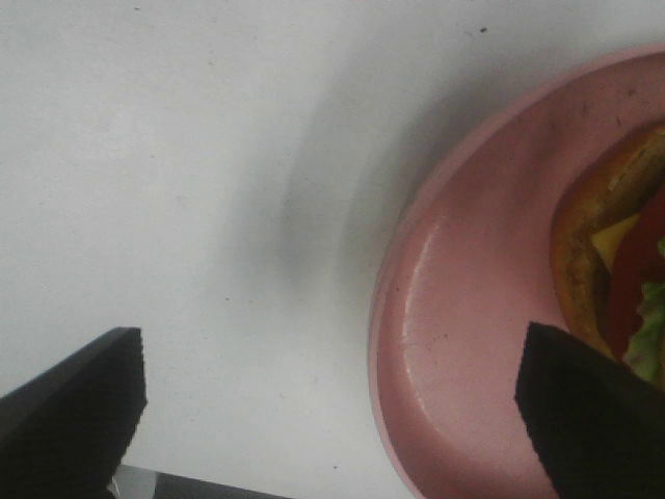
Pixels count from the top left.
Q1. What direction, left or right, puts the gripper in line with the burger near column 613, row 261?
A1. right

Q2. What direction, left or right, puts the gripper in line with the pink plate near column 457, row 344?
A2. right

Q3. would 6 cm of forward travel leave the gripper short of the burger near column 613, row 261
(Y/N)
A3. N

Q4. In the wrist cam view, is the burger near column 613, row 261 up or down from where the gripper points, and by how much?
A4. up by 0.5 cm

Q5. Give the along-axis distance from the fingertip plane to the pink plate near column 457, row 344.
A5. 8.6 cm

